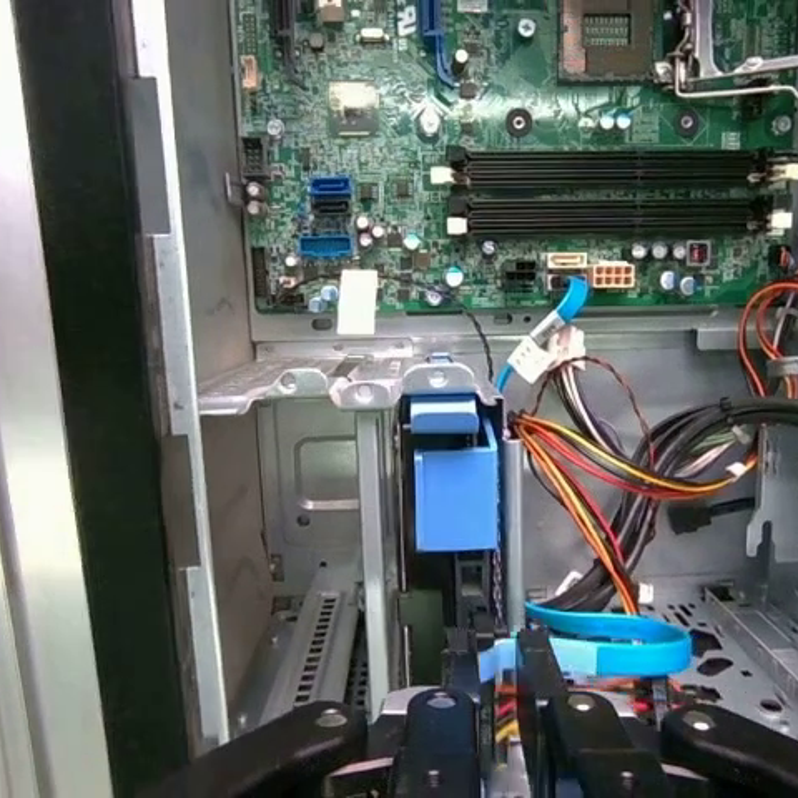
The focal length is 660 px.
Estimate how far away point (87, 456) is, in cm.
14.3
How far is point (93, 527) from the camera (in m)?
0.146
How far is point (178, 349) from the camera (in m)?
0.146
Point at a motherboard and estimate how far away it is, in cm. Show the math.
Position in the image: (474, 150)
Opposite edges: (241, 156), (793, 156)
Apparent size = 793 − 241 = 552 px
True size ≈ 23.6 cm
Distance = focal length × true size ÷ apparent size = 660 × 23.6 ÷ 552 = 28.2 cm
